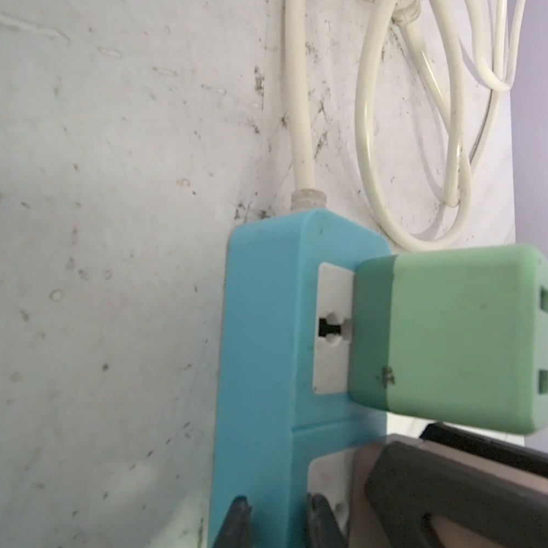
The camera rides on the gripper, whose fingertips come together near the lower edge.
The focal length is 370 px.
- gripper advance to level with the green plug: 1.6 cm
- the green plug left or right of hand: right
